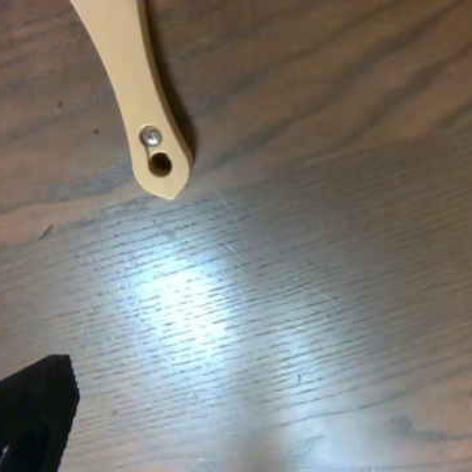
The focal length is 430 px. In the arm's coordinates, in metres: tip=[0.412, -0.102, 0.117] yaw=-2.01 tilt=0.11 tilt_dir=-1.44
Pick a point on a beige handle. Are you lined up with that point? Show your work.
Beige handle: pixel (114, 19)
Where the gripper would land: (253, 211)
Offset right in the image ≈ -0.053 m
Offset up in the image ≈ 0.085 m
Image right, in the arm's axes = (cos(yaw), sin(yaw)) = (cos(-2.01), sin(-2.01)) = (-0.425, -0.905)
Image up, in the arm's axes = (-sin(yaw), cos(yaw)) = (0.905, -0.425)
Move = offset right · image right + offset up · image up = -0.053 · (-0.425, -0.905) + 0.085 · (0.905, -0.425) = (0.099, 0.012) m
Target = tip + move = (0.412, -0.102) + (0.099, 0.012) = (0.511, -0.090) m
Length of the move = √(0.099² + 0.012²) = 0.100 m
Lined up (within 0.02 m)? 0.100 ≥ 0.02, so no
